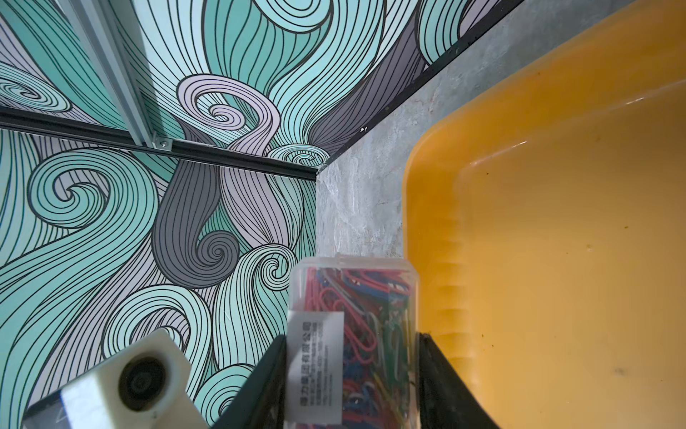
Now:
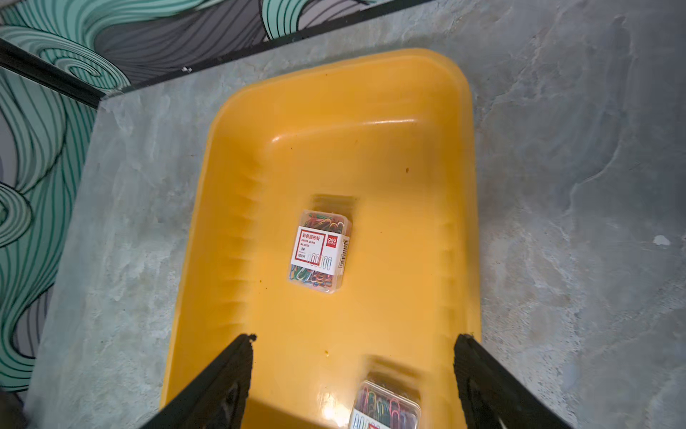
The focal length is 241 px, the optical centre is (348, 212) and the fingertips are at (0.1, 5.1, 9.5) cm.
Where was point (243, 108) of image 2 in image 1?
[433, 147]
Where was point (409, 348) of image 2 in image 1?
out of view
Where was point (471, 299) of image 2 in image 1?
out of view
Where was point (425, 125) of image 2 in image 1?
out of view
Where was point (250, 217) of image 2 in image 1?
[454, 259]
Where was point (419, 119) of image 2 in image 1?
out of view
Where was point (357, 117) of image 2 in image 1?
[588, 108]
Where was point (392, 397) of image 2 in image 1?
out of view
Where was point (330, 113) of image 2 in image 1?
[542, 115]
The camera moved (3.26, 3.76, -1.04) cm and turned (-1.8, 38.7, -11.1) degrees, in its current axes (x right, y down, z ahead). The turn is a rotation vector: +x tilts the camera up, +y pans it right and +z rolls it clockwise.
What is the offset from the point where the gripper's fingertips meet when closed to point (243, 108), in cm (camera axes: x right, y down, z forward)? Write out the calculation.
In image 1: (433, 147)
Lens distortion: small, but non-square pixels can throw off triangulation
Estimated depth ≈ 26.3 cm
Right of the camera ≈ -11.5 cm
Down from the camera ≈ -10.5 cm
From the fingertips = (right, down, depth) - fingertips = (-11.5, -10.5, 26.3) - (0.1, 5.1, 9.5) = (-11.6, -15.6, 16.8) cm
Between the fingers? no
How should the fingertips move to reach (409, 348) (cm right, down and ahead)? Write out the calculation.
In image 1: out of view, so can't triangulate
Estimated depth ≈ 21.1 cm
Right of the camera ≈ 5.3 cm
Down from the camera ≈ 11.1 cm
From the fingertips = (right, down, depth) - fingertips = (5.3, 11.1, 21.1) - (0.1, 5.1, 9.5) = (5.2, 6.0, 11.6) cm
Between the fingers? no
